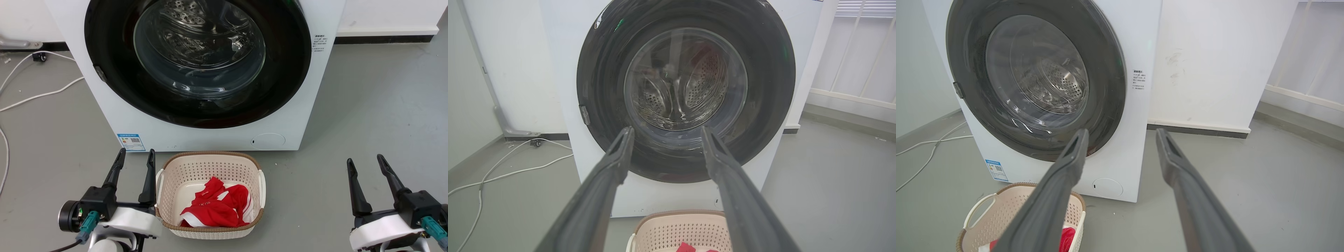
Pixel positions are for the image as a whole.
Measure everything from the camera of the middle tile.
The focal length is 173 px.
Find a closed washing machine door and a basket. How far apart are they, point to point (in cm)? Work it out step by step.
Closed washing machine door: pixel (763, 80), depth ≈ 39.1 cm
Basket: pixel (672, 227), depth ≈ 52.3 cm
Offset in the image plane ≈ 46.7 cm
Depth offset = 52.3 − 39.1 = 13.2 cm
Total distance = √(offset in the image plane² + depth offset²) = √(46.7² + 13.2²) = 48.5 cm
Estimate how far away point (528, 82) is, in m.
0.93
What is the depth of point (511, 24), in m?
0.80
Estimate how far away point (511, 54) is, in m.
0.85
